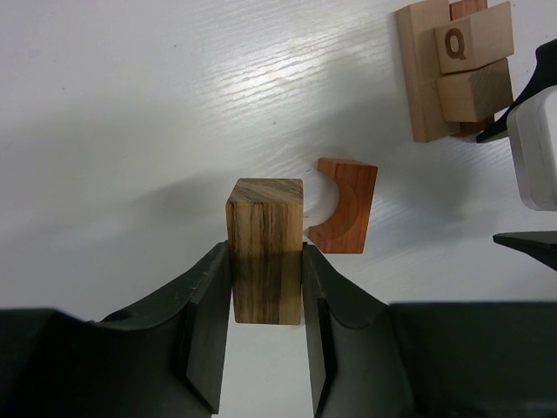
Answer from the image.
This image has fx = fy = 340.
Would `dist(the dark streaked wooden block at (x=266, y=218)) < dist(the wood block tower)` evaluate to true, with dist measured from the camera?
Answer: yes
If a torch held at the camera lights two identical objects, which ends up lit more strongly, the wood block tower or the dark streaked wooden block at (x=266, y=218)?
Answer: the dark streaked wooden block
Would it be wrong to deny that the wood block tower is to the right of the dark streaked wooden block at (x=266, y=218), from the camera's perspective?
Answer: yes
If you removed whichever of the wood block tower or the dark streaked wooden block at (x=266, y=218) is further left in the image, which would remain?
Answer: the wood block tower
